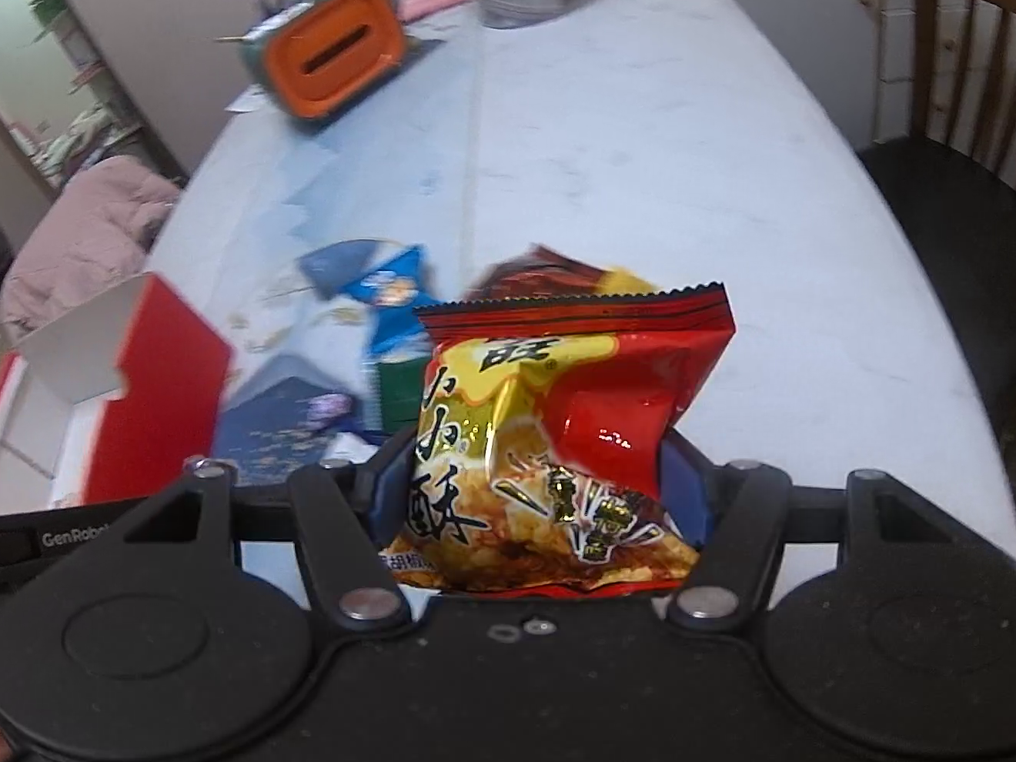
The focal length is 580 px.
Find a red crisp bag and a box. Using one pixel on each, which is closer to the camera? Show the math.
Red crisp bag: at (551, 400), depth ≈ 12.1 cm
Box: at (93, 390), depth ≈ 46.9 cm
Depths: 12.1 < 46.9
Closer to the camera: red crisp bag
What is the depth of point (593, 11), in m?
0.656
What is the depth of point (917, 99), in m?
0.760
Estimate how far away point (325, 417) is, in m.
0.362
